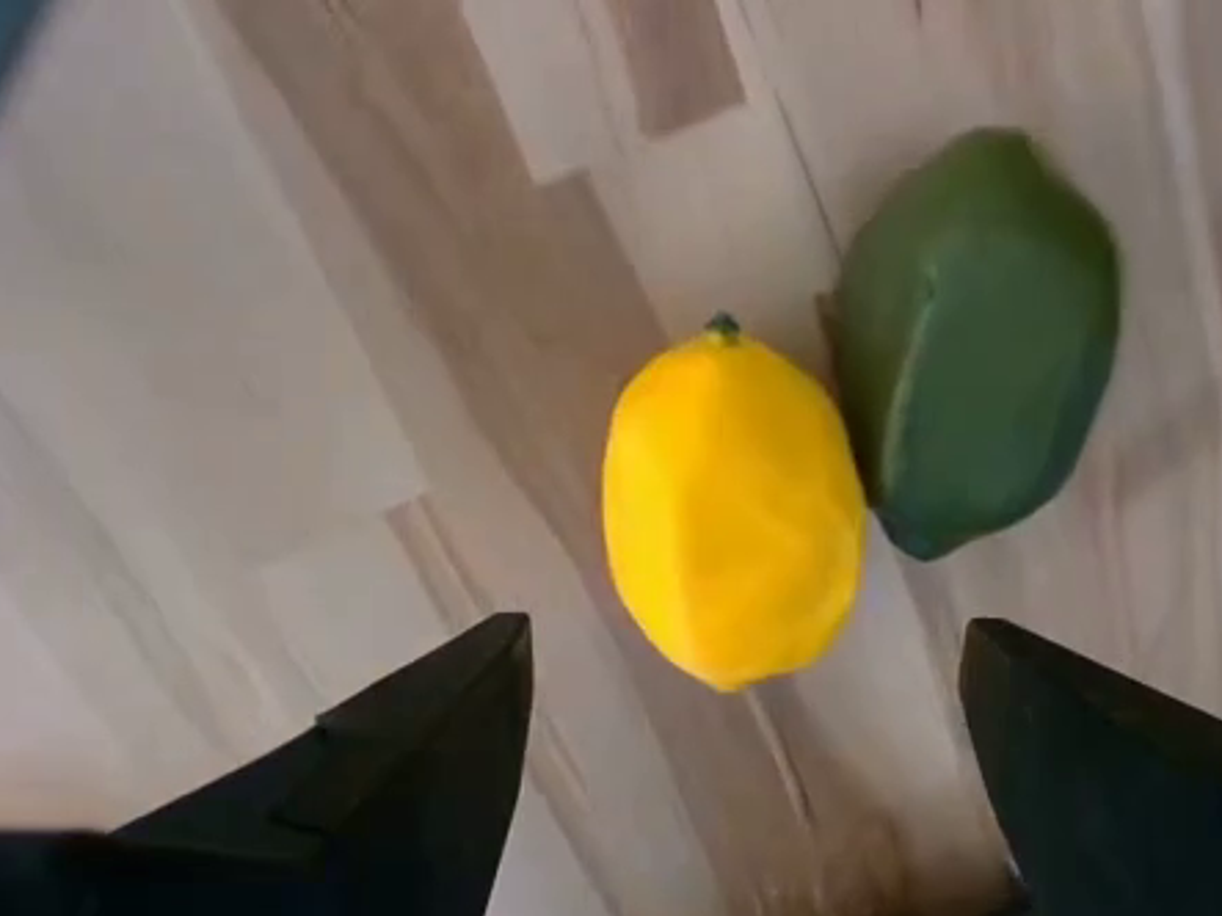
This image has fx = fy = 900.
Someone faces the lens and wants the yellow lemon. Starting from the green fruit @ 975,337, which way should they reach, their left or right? right
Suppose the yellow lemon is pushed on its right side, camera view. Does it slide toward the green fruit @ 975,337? no
